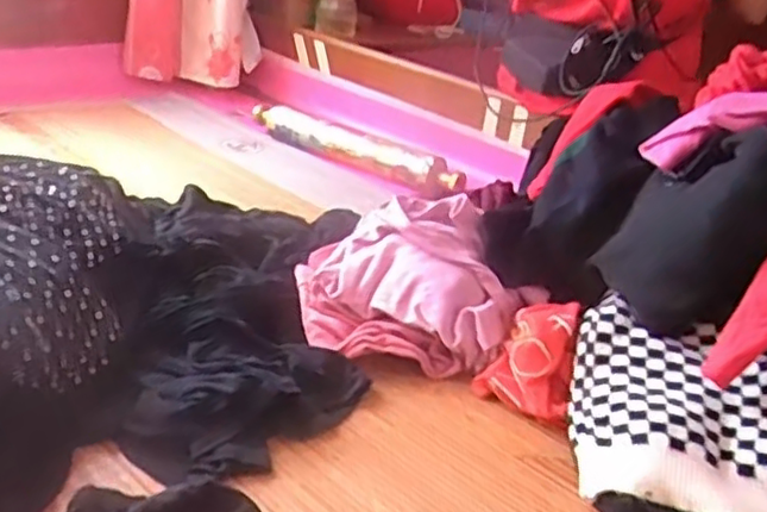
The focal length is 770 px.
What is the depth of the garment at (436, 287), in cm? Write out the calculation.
Opposite edges: (297, 292), (547, 293)
Actual size ≈ 30.6 cm
Apparent size = √((547 − 297)² + (293 − 292)²) = 250 px
Distance from the camera = focal length × actual size / apparent size = 770 × 30.6 / 250 = 94.2 cm
